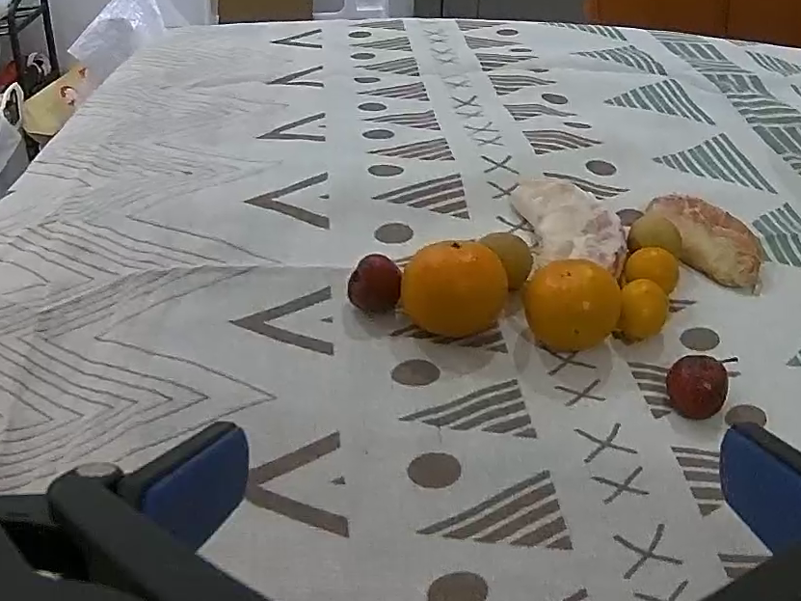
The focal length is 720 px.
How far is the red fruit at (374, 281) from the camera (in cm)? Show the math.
Actual span: about 2.6 cm
Opposite edges: (374, 254), (374, 316)
Span in the image = 316 - 254 = 62 px
Depth = focal length * actual span / span in the image = 720 * 2.6 / 62 = 30.2 cm
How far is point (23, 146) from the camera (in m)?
1.441
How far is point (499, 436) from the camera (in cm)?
25.3
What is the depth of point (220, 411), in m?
0.246
